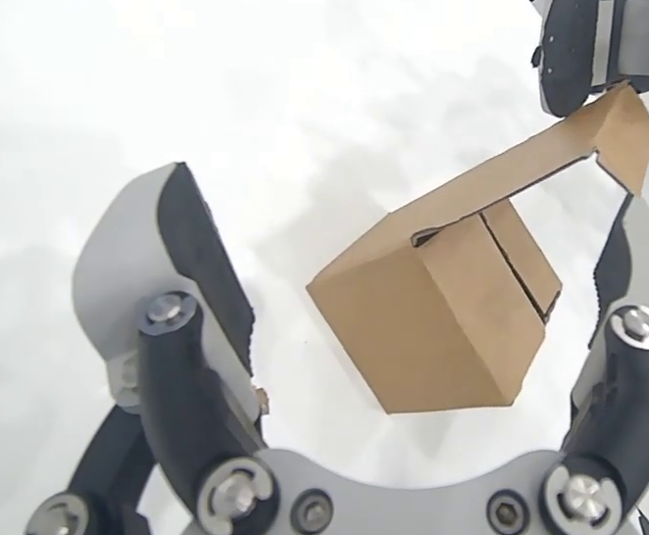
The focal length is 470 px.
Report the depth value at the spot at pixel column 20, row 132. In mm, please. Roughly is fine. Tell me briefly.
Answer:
About 192 mm from the camera.
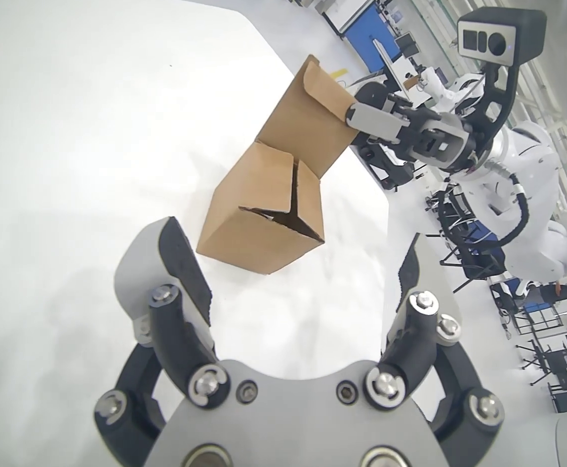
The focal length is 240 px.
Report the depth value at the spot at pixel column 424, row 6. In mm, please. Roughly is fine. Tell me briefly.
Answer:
About 3950 mm from the camera.
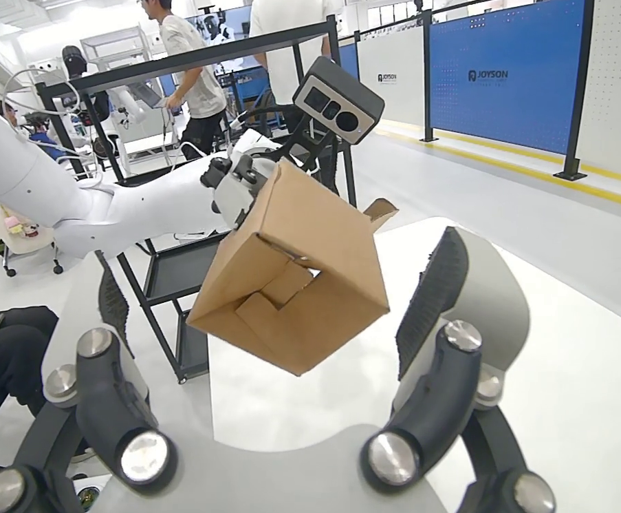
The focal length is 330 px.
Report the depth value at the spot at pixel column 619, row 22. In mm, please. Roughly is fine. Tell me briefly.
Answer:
About 1261 mm from the camera.
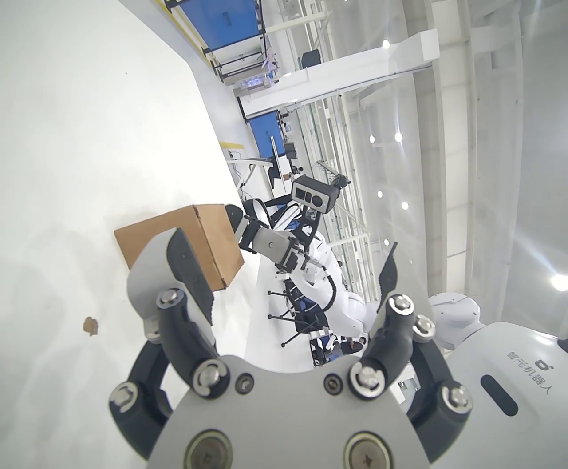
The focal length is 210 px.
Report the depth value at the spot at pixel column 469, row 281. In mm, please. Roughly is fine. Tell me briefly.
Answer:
About 4614 mm from the camera.
